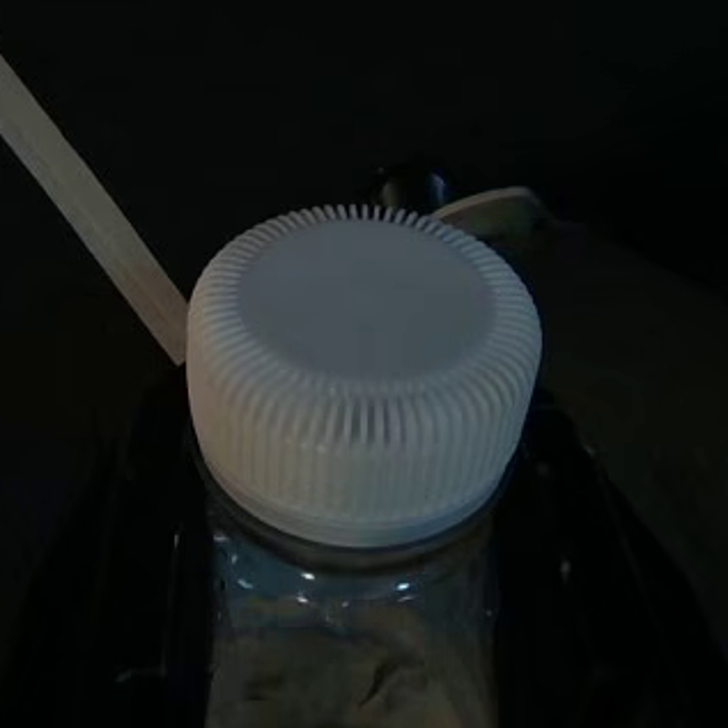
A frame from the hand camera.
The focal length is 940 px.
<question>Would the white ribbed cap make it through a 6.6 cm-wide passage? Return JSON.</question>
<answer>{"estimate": true}</answer>
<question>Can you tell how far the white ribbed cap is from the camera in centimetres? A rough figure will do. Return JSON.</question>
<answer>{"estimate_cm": 7}</answer>
